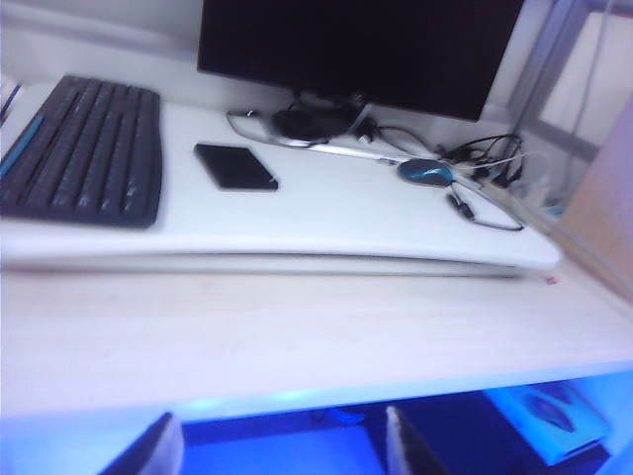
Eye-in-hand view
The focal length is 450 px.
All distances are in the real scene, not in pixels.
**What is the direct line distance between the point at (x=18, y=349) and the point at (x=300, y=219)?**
30.1 cm

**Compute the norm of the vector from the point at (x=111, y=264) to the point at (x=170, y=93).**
45.2 cm

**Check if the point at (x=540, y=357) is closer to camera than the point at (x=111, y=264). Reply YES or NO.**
NO

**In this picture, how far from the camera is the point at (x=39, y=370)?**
34.1 cm

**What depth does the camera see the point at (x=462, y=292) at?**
60.1 cm

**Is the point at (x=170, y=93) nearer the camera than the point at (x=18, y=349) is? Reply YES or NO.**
NO

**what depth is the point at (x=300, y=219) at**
53.7 cm

